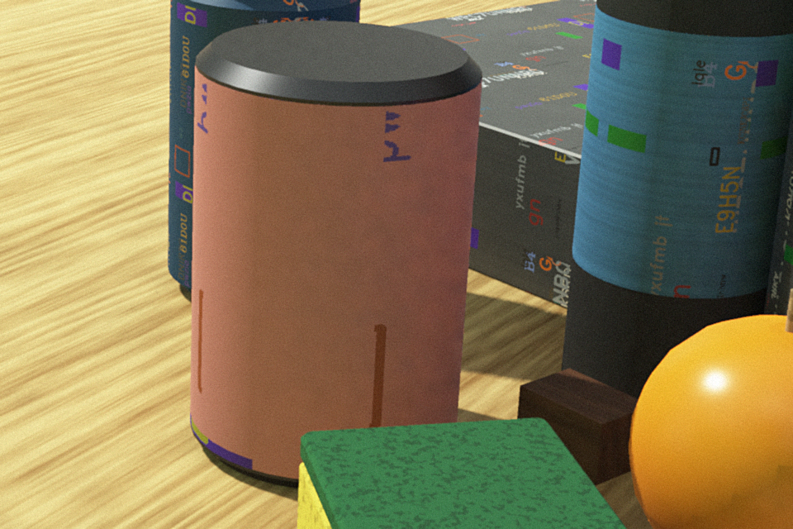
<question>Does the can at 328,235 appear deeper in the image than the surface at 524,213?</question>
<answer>No</answer>
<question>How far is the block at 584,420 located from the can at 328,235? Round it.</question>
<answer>It's about 9 cm.</answer>
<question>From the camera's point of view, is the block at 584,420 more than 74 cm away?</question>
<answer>No</answer>
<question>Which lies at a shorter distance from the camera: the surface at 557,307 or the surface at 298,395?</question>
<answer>The surface at 298,395 is nearer the lens.</answer>
